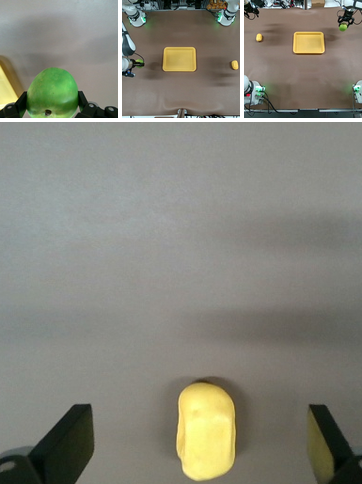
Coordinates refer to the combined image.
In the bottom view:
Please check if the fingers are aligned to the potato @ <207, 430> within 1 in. Nope
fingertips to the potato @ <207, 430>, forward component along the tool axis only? 5.6 in forward.
